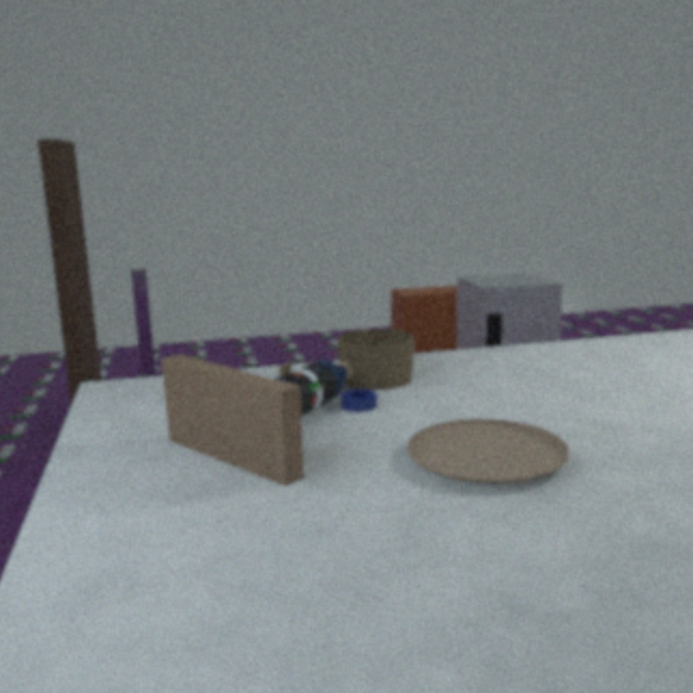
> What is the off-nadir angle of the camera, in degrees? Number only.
76
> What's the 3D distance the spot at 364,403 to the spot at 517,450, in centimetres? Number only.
26.1
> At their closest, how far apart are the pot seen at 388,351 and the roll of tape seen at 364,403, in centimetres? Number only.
5.2
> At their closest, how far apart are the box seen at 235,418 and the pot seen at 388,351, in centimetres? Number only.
29.2
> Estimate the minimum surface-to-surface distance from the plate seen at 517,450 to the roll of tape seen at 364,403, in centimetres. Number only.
13.8
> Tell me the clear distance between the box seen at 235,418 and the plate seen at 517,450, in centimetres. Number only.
13.0
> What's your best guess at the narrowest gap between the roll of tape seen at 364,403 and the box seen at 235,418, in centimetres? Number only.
20.7
